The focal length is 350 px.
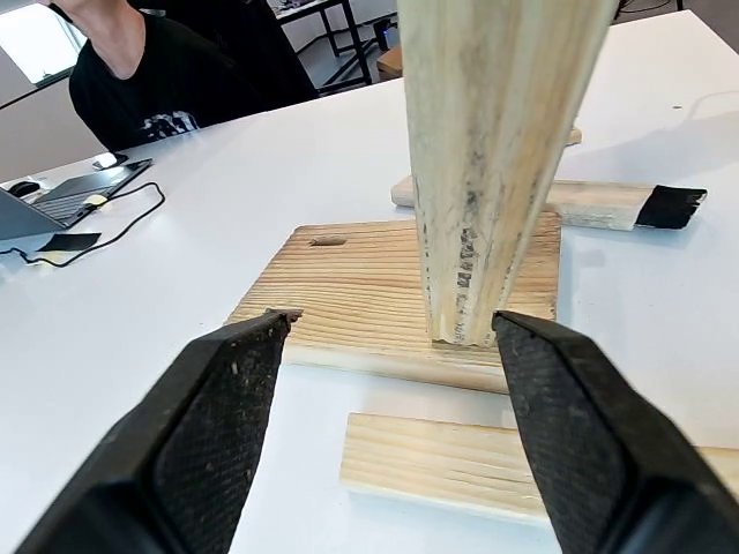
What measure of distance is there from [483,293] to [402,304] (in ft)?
0.26

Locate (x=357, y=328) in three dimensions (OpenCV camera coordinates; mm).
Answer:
(-13, 18, 211)

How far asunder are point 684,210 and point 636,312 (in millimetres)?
83

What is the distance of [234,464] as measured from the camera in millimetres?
69

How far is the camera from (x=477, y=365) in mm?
179

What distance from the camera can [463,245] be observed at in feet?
0.39

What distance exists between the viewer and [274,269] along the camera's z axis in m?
0.28

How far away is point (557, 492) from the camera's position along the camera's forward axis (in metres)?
0.07

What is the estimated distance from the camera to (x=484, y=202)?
0.10 meters

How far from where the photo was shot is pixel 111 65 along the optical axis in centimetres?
76.9

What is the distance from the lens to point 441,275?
0.457ft

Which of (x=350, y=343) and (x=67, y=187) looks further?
(x=67, y=187)

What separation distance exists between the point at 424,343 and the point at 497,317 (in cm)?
10.1

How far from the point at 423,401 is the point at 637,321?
13.0 cm

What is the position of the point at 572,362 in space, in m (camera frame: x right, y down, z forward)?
(0.036, 0.012, 0.065)

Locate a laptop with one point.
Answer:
(58, 201)

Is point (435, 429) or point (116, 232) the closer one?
point (435, 429)

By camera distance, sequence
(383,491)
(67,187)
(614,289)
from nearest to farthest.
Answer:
(383,491) < (614,289) < (67,187)
